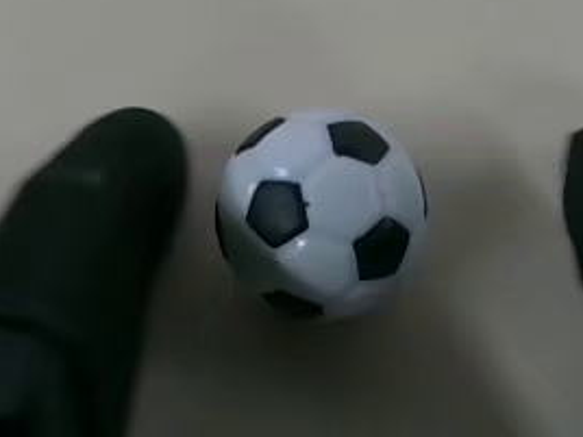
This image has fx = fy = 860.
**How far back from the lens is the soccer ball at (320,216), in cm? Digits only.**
8.4

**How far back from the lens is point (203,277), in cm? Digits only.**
9.9

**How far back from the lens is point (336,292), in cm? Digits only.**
8.5

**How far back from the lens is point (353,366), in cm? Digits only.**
9.5

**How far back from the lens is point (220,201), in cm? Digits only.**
9.0

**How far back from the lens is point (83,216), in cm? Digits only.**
8.1

